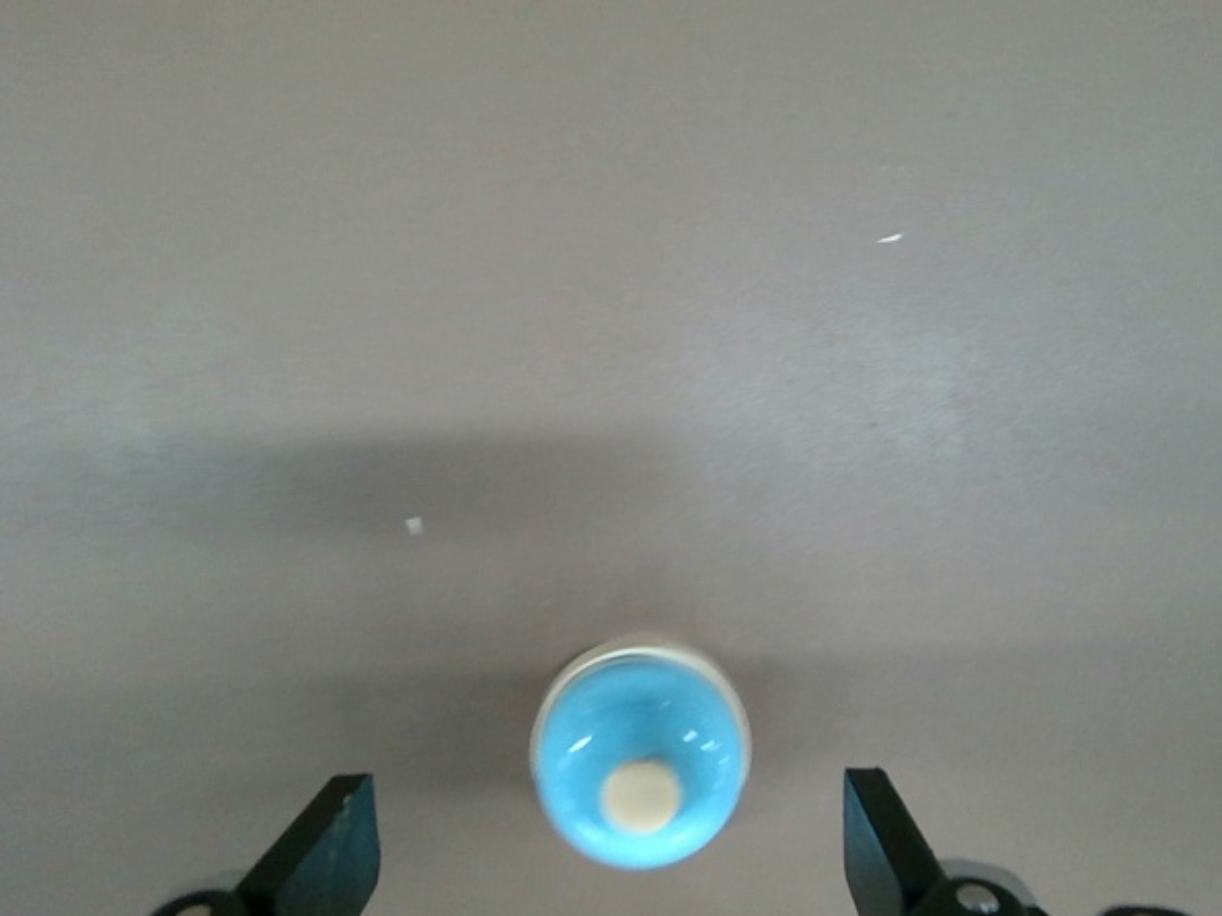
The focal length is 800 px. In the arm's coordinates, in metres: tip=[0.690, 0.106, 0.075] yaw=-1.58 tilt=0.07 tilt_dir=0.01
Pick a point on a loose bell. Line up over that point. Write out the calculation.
Loose bell: at (641, 754)
Going straight down, the gripper lands at: (619, 714)
Gap right in the image ≈ 0.005 m
Gap up in the image ≈ -0.009 m
Image right, in the arm's axes = (cos(yaw), sin(yaw)) = (cos(-1.58), sin(-1.58)) = (-0.009, -1.000)
Image up, in the arm's axes = (-sin(yaw), cos(yaw)) = (1.000, -0.009)
Move = gap right * image right + gap up * image up = 0.005 * (-0.009, -1.000) + (-0.009) * (1.000, -0.009) = (-0.009, -0.005) m
Goal = tip + move = (0.690, 0.106) + (-0.009, -0.005) = (0.681, 0.101) m
Distance to move = sqrt((-0.009)^2 + (-0.005)^2) = 0.010 m
Already lined up (within 0.02 m)? 0.010 < 0.02, so yes
